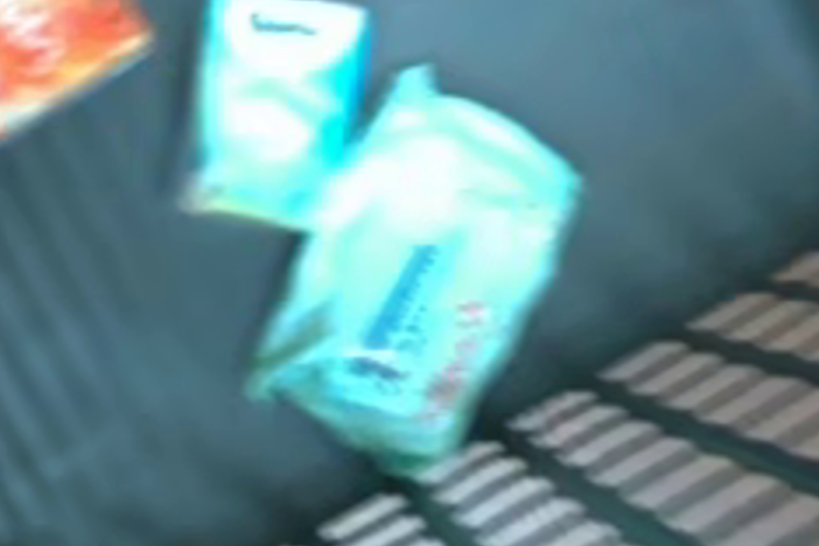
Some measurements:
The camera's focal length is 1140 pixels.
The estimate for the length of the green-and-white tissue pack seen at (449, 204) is 120 mm.
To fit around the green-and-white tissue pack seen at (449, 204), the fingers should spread 78 mm.
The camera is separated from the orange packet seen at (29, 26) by 359 mm.
